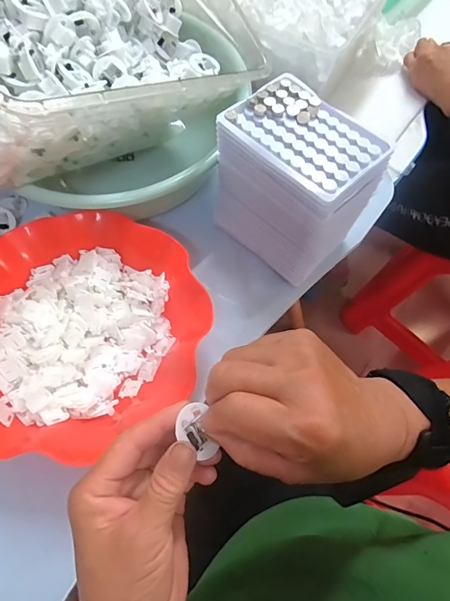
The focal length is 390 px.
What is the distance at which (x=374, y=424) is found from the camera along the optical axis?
213 mm

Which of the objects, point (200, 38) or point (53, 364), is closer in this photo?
point (53, 364)

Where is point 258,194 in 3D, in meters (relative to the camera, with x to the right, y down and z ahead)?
(0.031, -0.100, 0.366)

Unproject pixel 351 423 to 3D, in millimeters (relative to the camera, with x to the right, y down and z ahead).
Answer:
(64, 62, 194)

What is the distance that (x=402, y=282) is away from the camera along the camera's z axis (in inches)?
36.71

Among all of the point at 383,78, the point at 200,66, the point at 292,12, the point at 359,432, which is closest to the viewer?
the point at 359,432

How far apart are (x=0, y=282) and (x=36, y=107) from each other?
0.668ft

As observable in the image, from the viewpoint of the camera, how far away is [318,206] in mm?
310

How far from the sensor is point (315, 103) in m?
0.352

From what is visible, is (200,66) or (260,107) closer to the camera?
(260,107)

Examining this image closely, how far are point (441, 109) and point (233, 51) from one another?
37.8 centimetres

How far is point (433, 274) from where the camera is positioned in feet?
2.819

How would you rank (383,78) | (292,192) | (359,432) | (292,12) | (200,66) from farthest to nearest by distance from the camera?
(383,78)
(292,12)
(200,66)
(292,192)
(359,432)

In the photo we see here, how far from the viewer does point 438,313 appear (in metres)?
1.299

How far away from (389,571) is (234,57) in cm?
49.1

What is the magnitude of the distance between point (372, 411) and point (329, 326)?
40.12 inches

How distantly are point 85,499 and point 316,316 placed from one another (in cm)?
105.8

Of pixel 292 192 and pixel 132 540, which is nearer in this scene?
pixel 132 540

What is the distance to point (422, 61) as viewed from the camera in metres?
0.608

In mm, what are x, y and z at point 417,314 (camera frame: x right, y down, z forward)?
(673, 49, 1350)

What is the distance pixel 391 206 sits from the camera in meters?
0.746

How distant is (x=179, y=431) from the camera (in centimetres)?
22.6

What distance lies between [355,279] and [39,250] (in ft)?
3.793
